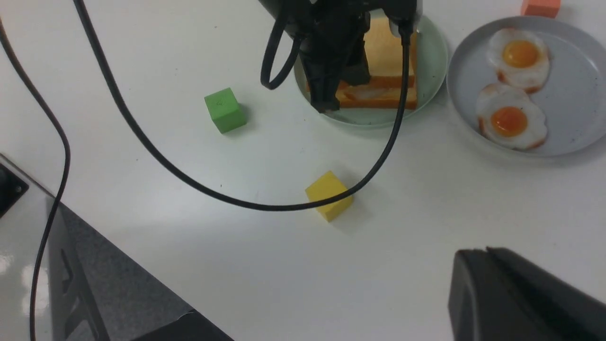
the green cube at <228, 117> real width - 3.6 cm.
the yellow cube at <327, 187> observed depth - 45.6 cm.
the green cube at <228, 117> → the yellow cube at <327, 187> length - 15.4 cm.
